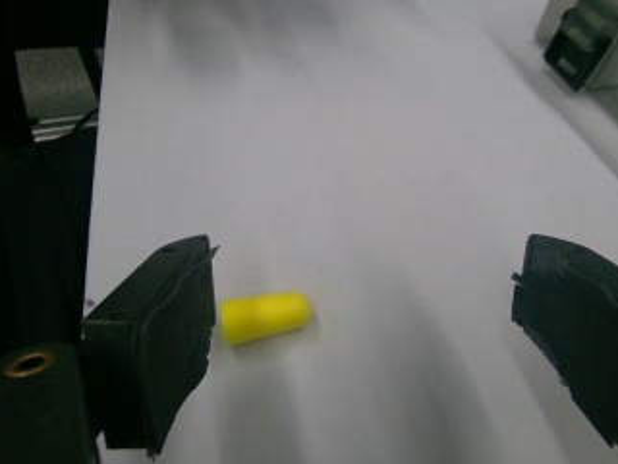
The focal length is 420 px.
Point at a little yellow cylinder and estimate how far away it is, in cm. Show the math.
Location: (259, 316)
Edges: (223, 323), (309, 310)
Size in the image = √((309 − 223)² + (323 − 310)²) = 87 px
Real size ≈ 2.3 cm
Distance = focal length × real size / size in the image = 420 × 2.3 / 87 = 11.1 cm
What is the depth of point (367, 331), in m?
0.12
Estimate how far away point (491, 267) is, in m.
0.14
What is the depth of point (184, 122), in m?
0.17
